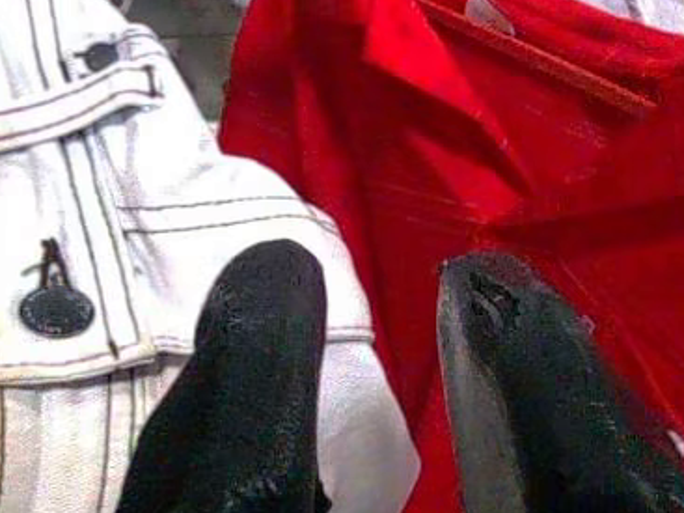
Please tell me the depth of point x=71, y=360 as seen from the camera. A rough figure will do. About 17 cm
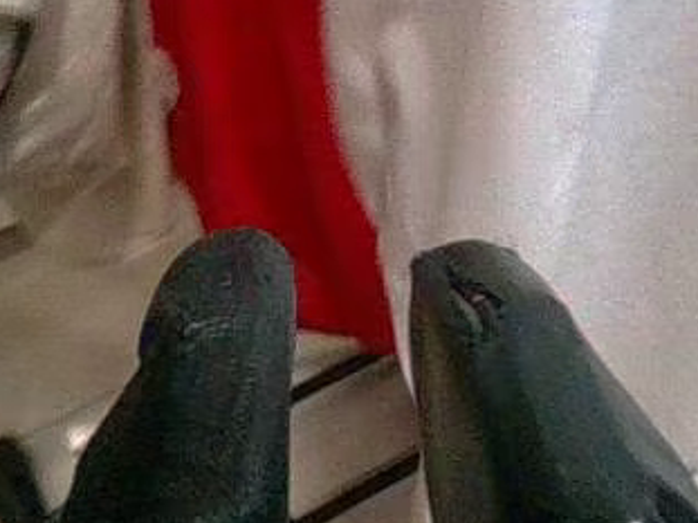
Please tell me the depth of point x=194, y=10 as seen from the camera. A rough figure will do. About 57 cm
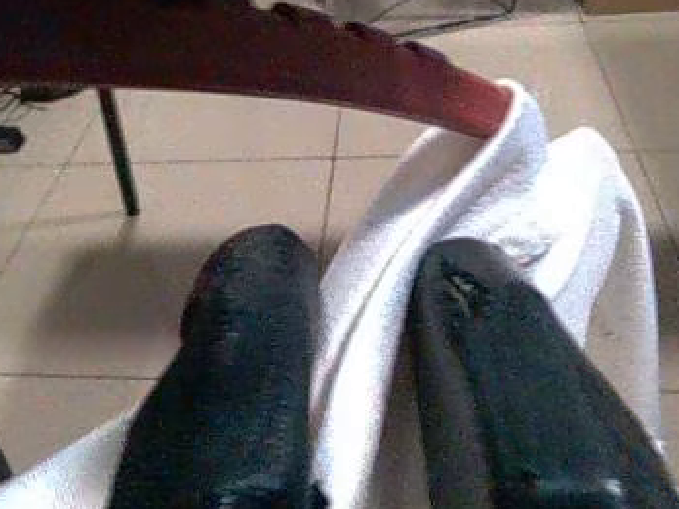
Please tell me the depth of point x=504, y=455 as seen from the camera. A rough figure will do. About 6 cm
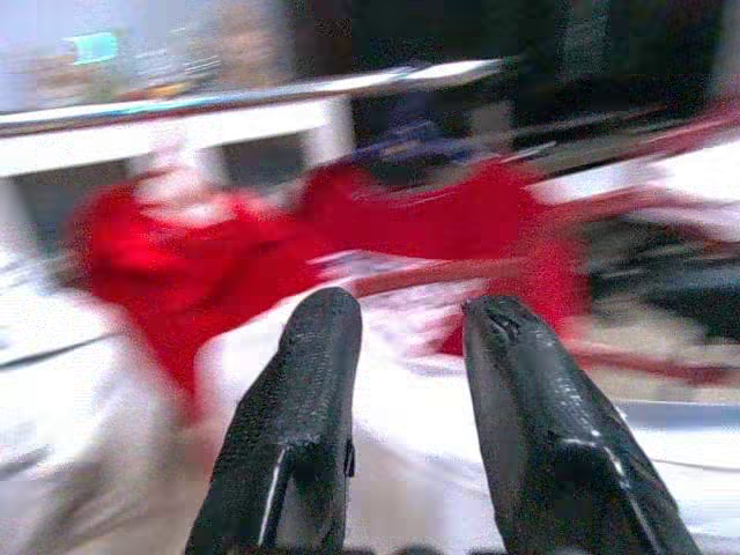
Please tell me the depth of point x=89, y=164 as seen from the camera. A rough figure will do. About 89 cm
